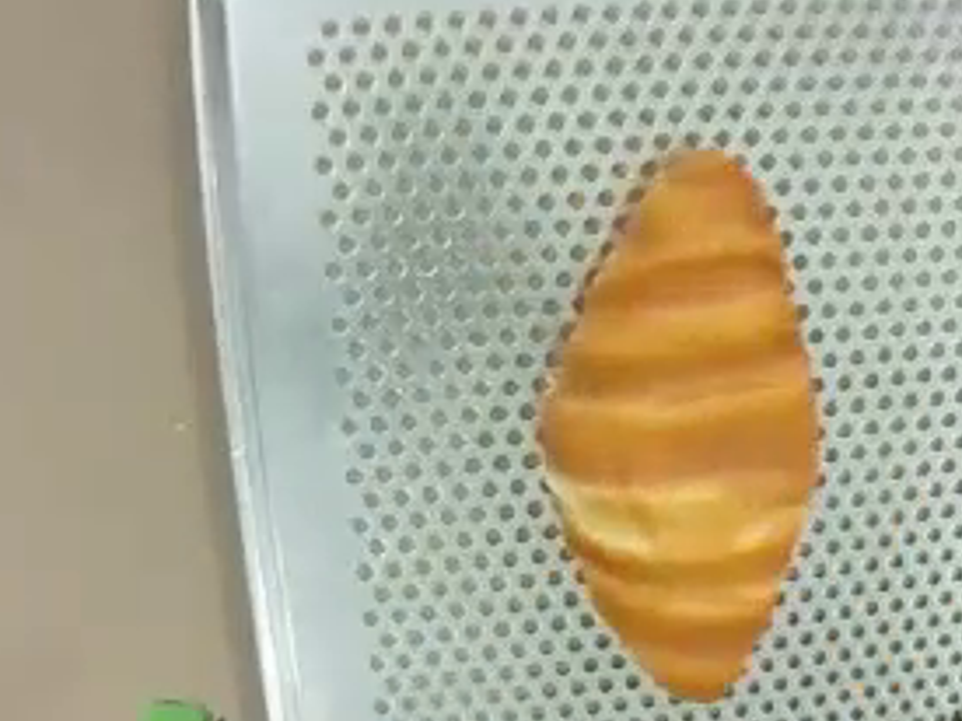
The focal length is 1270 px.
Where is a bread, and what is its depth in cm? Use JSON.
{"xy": [680, 407], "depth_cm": 30.2}
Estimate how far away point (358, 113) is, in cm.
31.9
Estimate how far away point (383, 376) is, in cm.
33.4
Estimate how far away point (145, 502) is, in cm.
33.4
